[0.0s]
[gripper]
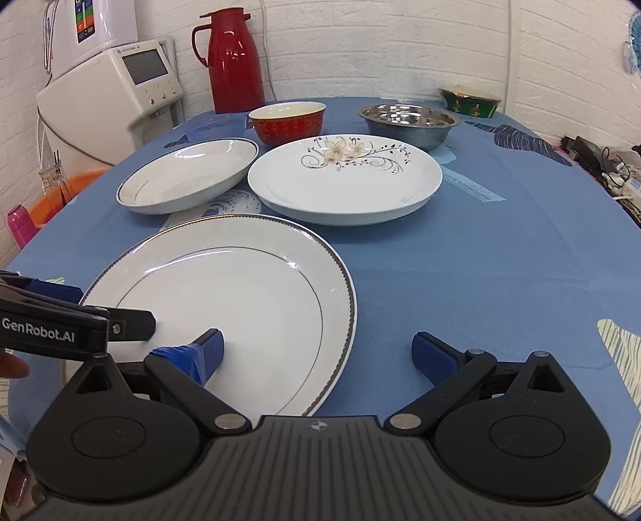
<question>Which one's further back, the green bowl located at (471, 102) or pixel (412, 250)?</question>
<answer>the green bowl located at (471, 102)</answer>
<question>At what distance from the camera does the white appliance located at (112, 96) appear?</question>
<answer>536 mm</answer>
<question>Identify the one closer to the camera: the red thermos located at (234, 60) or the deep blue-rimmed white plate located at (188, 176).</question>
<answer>the deep blue-rimmed white plate</answer>
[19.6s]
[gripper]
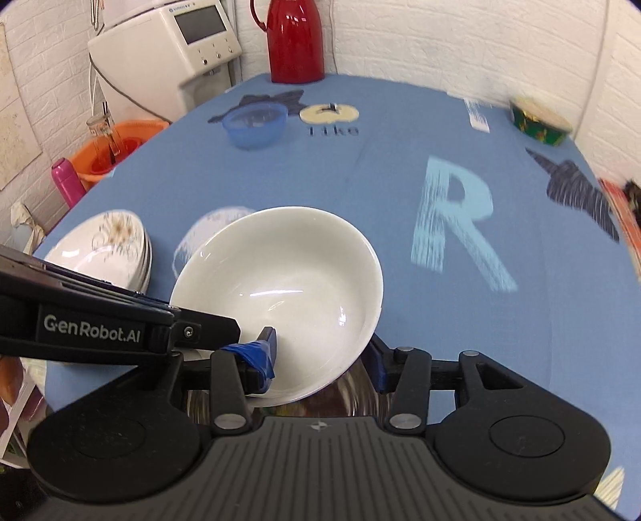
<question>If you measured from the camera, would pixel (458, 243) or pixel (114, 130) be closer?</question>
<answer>pixel (458, 243)</answer>
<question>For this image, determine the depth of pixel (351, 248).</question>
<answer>139 mm</answer>
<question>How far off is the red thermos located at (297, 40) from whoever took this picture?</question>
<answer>559 mm</answer>
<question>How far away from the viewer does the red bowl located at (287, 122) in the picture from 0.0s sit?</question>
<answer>351 mm</answer>
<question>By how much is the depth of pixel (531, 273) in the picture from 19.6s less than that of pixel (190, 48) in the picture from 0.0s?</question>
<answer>395 mm</answer>
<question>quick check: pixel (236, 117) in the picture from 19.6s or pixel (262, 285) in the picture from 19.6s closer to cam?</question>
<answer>pixel (262, 285) in the picture from 19.6s</answer>
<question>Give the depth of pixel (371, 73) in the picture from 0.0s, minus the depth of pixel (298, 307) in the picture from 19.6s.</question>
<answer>524 mm</answer>
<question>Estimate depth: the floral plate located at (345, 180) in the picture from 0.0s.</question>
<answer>304 mm</answer>
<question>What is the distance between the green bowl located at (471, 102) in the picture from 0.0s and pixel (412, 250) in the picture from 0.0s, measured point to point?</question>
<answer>561 mm</answer>
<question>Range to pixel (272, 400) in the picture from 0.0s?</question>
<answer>130 mm</answer>
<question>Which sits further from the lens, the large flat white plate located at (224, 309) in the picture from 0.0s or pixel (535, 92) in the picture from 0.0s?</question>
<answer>pixel (535, 92) in the picture from 0.0s</answer>
